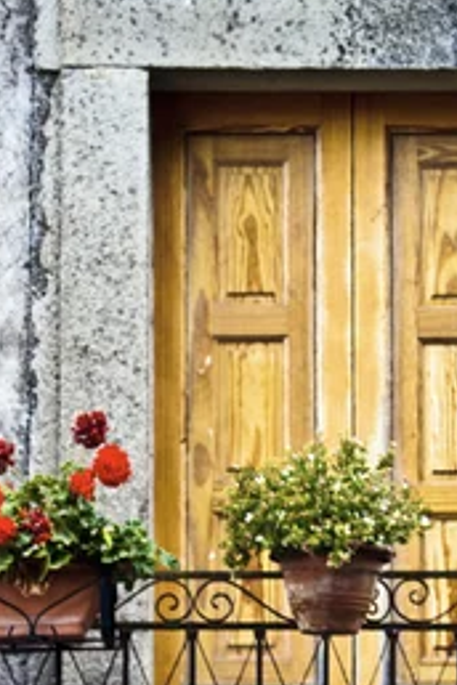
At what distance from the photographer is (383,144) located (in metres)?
10.9

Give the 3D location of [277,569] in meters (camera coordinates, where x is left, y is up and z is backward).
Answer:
(-0.13, -0.60, -10.80)

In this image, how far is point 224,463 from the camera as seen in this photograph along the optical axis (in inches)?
426

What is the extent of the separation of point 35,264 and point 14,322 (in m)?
0.17

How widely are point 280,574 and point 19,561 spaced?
2.14 feet

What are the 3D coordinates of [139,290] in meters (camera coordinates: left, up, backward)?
(0.23, 0.14, -10.65)

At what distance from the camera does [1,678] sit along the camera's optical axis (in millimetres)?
10436

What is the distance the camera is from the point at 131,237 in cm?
1068

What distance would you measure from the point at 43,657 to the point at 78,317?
0.90 metres

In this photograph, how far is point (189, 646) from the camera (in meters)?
10.1

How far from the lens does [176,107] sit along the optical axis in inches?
432

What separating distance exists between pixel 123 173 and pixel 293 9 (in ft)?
2.06

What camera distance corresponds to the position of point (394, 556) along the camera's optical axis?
10.2m

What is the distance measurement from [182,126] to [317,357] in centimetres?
73

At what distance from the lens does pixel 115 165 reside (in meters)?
10.7

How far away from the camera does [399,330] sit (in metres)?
10.9

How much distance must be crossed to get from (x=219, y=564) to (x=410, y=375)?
2.38 ft

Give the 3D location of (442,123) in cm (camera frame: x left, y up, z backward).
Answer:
(-58, 59, -1096)
